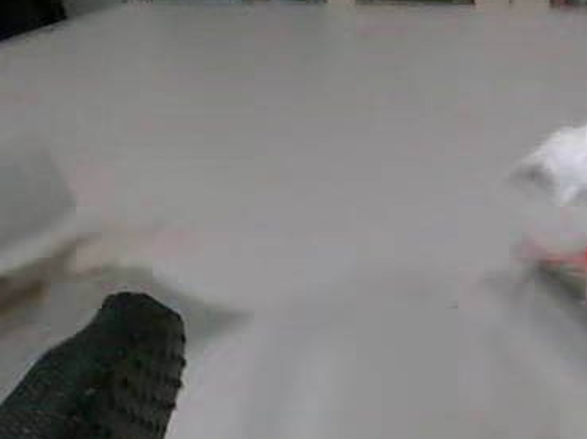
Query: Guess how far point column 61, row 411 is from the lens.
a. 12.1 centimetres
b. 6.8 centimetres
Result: b
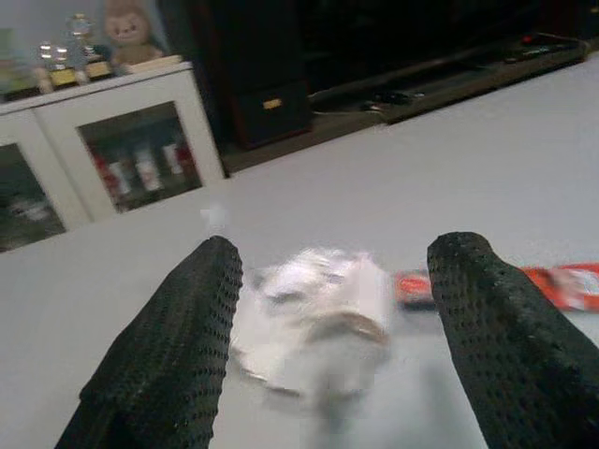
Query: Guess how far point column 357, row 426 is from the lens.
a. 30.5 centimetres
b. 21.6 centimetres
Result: b
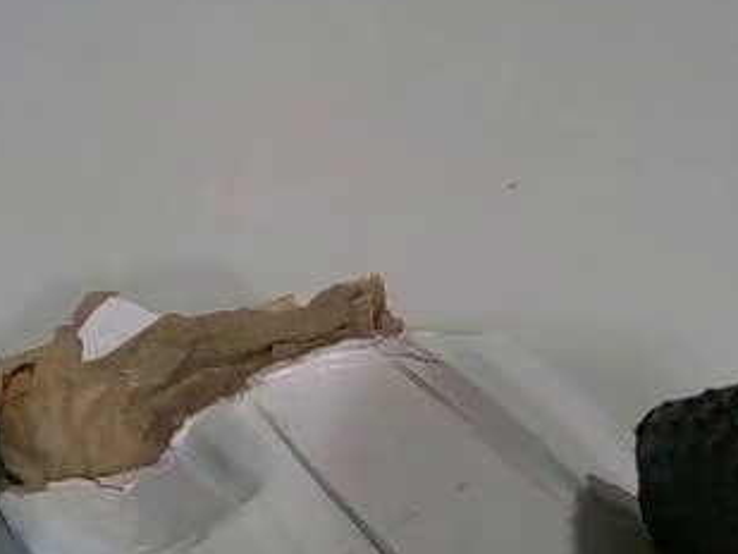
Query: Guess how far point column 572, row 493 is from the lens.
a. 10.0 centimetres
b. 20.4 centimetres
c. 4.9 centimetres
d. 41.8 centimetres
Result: a
